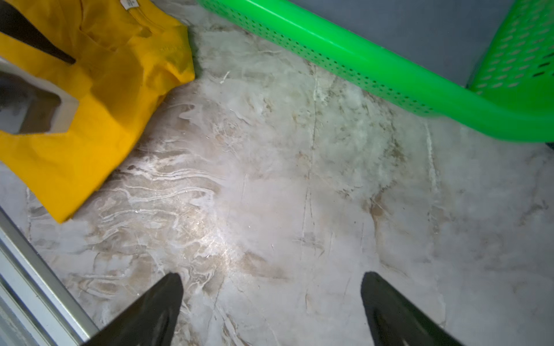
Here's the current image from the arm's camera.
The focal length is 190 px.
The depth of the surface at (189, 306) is nine inches.
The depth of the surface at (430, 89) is five inches.
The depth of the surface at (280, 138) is nine inches.
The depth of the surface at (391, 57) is five inches.
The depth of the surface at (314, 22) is five inches.
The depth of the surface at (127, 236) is nine inches.
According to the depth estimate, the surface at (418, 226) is eight inches from the camera.
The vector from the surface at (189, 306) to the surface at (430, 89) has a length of eleven inches.
